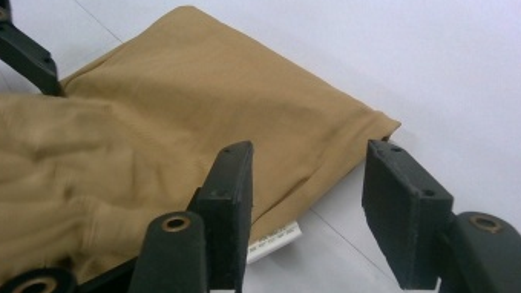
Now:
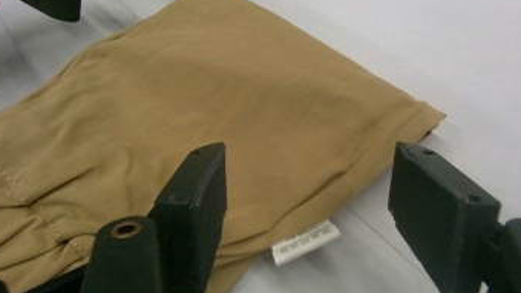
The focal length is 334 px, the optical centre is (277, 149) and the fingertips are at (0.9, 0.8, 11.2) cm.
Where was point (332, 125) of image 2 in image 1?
[297, 135]
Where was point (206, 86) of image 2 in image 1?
[186, 106]
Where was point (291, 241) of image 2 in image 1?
[262, 242]
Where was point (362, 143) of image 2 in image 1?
[324, 150]
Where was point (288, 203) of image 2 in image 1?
[261, 207]
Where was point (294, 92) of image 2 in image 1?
[264, 107]
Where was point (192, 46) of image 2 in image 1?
[168, 65]
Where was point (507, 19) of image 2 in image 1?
[458, 36]
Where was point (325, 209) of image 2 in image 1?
[292, 211]
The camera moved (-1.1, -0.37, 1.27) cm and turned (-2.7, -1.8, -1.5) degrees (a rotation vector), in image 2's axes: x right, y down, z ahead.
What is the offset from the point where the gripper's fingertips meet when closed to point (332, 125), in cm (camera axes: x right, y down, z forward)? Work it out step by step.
Same point in image 1: (297, 135)
Lens distortion: small
Without the rotation = (297, 135) rotated by (2.7, 1.8, 1.5) degrees = (308, 120)
Disparity in x = 308 - 332 = -24 px
Pixels from centre = 308 - 277 = 31 px
Depth = (focal length * move right - pixels from centre * move ahead) / disparity = (334 * (-1.1) - 31 * 1.27) / (-24) = (-367.4 - 39.37) / (-24) = -406.77 / (-24) = 16.9 cm
Right of the camera = (x - centre x) * depth / focal length = (332 - 277) * 16.9 / 334 = 2.8 cm
Down from the camera = (y - centre y) * depth / focal length = (125 - 149) * 16.9 / 334 = -1.2 cm
From the fingertips = (right, down, depth) - fingertips = (2.8, -1.2, 16.9) - (0.9, 0.8, 11.2) = (1.9, -2.0, 5.7) cm
Would the fingertips close on that exact spot? no
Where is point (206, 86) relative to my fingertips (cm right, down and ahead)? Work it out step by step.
Same point in image 1: (186, 106)
Lens distortion: small
Without the rotation = (186, 106) rotated by (2.7, 1.8, 1.5) degrees = (198, 88)
Disparity in x = 198 - 206 = -8 px, too small to triangulate
Depth: about 19.2 cm
Right of the camera = (x - centre x) * depth / focal length = (206 - 277) * 19.2 / 334 = -4.1 cm
Down from the camera = (y - centre y) * depth / focal length = (86 - 149) * 19.2 / 334 = -3.6 cm
From the fingertips = (right, down, depth) - fingertips = (-4.1, -3.6, 19.2) - (0.9, 0.8, 11.2) = (-5.0, -4.4, 8.0) cm
Would the fingertips close on that exact spot? no
